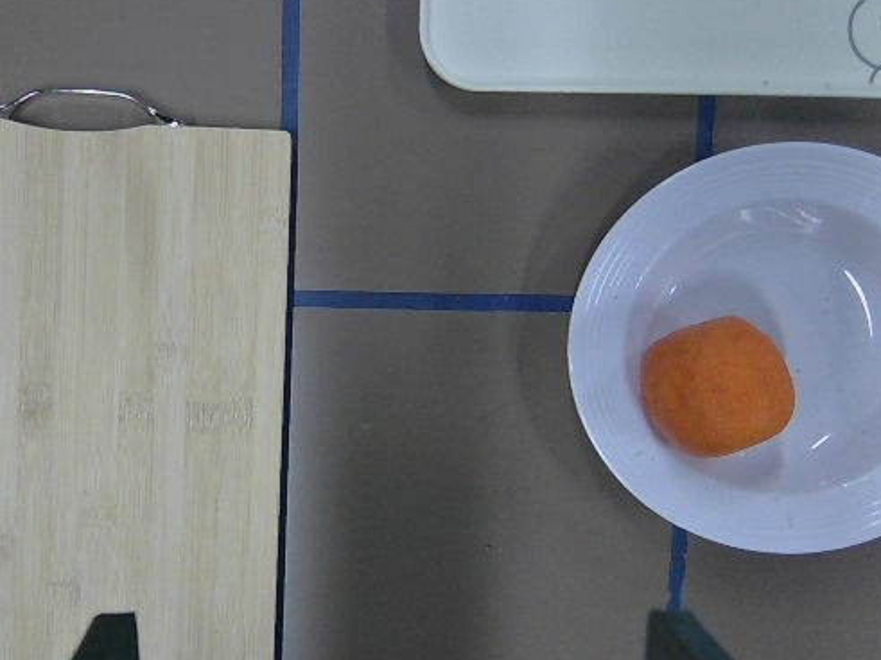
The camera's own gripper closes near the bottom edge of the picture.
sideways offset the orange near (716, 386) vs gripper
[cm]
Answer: 20.0 right
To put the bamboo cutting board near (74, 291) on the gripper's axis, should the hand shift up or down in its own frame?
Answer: up
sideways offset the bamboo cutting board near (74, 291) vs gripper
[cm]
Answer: 15.3 left
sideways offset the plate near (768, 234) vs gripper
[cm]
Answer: 23.7 right
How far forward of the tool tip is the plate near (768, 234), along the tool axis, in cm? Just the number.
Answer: 32.0
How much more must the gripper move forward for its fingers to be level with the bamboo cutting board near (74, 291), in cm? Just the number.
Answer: 31.2
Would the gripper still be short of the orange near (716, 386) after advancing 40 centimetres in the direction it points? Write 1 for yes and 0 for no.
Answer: 0
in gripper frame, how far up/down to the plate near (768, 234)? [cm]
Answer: 7.9 up
